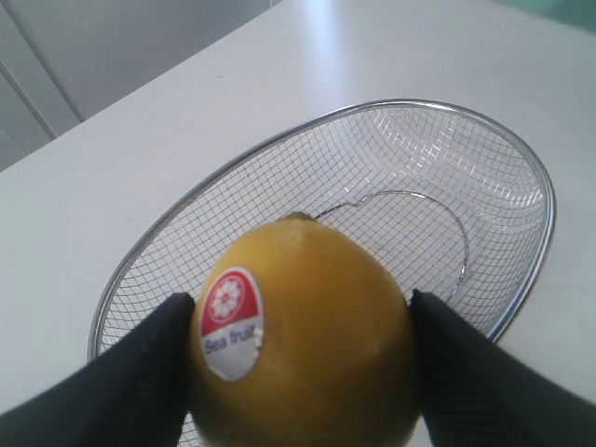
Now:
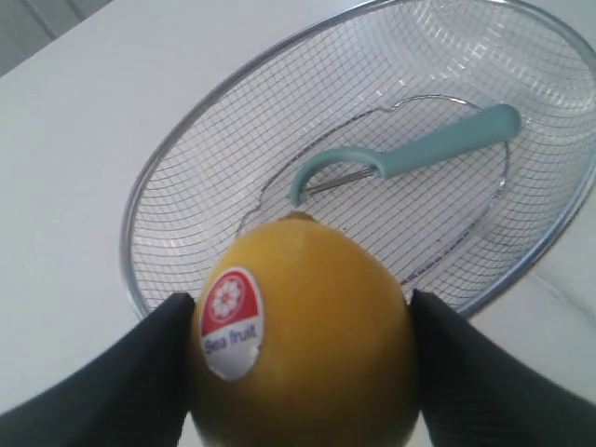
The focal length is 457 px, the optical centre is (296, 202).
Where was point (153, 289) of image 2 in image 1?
hidden
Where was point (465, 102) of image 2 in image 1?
[424, 197]
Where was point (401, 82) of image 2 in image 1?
[366, 179]
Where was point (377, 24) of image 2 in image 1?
[342, 129]
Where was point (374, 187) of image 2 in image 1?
hidden
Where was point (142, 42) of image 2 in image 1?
[130, 146]
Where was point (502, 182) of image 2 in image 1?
[462, 270]
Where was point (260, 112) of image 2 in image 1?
[235, 206]
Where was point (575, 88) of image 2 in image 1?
[518, 183]
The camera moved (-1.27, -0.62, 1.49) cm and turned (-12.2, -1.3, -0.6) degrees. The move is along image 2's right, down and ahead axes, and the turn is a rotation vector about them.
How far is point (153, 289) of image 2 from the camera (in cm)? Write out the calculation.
Same point in image 1: hidden, so can't triangulate
Depth ~ 25.9 cm
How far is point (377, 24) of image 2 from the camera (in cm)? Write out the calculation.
Same point in image 1: (342, 129)
Lens distortion: small
Without the rotation = (342, 129) rotated by (12.2, 1.3, 0.6) degrees = (357, 24)
Shift in x = 357 - 377 = -20 px
Pixels from centre = 357 - 296 = 61 px
Depth = (focal length * move right - pixels from centre * move ahead) / shift = (457 * (-1.27) - 61 * 1.49) / (-20) = (-580.39 - 90.89) / (-20) = -671.28 / (-20) = 33.6 cm
